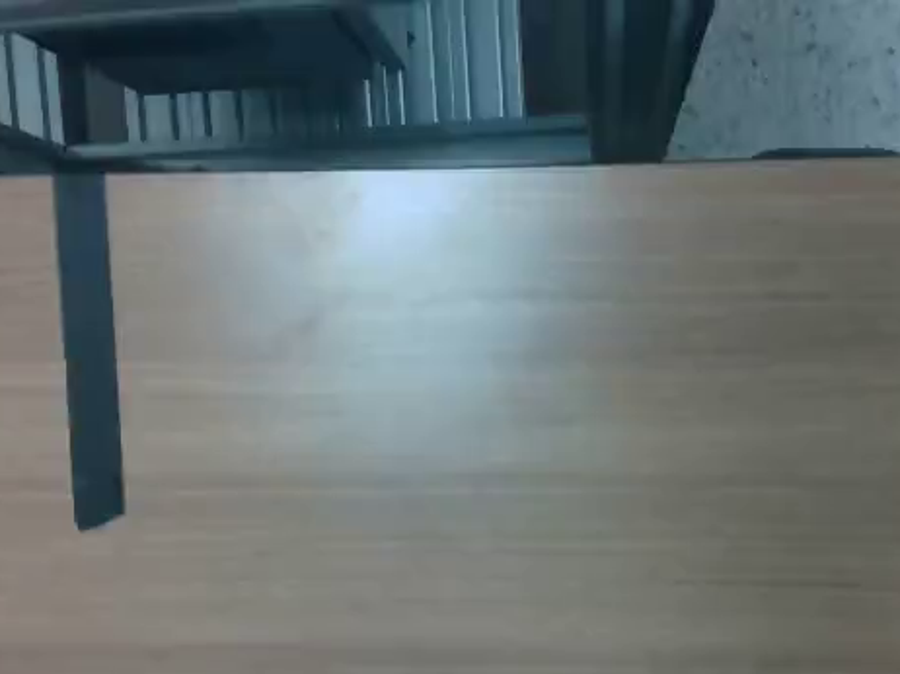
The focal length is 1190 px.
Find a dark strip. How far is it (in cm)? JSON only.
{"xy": [90, 349], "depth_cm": 53.4}
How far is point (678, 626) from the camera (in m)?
0.527
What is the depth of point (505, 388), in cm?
52.2
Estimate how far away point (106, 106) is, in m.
1.113
